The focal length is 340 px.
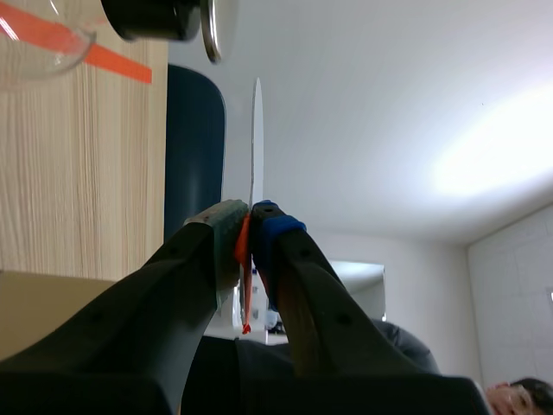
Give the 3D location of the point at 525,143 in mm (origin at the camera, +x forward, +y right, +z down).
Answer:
(1460, 1066, -269)

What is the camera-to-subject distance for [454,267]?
8.287 ft

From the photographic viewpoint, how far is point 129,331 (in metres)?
0.06

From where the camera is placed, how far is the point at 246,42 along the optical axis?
1098 mm

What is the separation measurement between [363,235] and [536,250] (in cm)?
107.8

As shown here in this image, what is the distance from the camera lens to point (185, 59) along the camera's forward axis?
3.791 feet

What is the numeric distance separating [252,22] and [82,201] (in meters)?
0.92

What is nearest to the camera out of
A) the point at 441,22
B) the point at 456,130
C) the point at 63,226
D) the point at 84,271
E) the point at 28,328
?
the point at 28,328

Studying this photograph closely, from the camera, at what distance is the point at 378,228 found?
2.45 meters

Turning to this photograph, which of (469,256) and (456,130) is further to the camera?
(469,256)

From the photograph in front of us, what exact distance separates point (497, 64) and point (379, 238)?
165.9 cm

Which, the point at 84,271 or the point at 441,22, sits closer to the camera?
the point at 84,271

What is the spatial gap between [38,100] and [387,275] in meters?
2.54

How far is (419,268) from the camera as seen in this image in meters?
2.53

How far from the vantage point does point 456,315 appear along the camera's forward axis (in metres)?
2.40

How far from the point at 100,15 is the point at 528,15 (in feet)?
4.04

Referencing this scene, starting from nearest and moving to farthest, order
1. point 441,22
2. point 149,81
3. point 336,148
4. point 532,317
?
point 149,81, point 441,22, point 336,148, point 532,317

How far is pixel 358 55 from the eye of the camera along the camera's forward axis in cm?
112.5

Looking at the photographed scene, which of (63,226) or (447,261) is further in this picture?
(447,261)

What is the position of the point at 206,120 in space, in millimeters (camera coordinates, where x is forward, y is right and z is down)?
(571, -126, -143)

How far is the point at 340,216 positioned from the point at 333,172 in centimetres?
57.7

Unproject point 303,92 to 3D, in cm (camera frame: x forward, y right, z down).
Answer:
(130.1, 8.4, -43.3)

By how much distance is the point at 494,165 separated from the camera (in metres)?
1.62
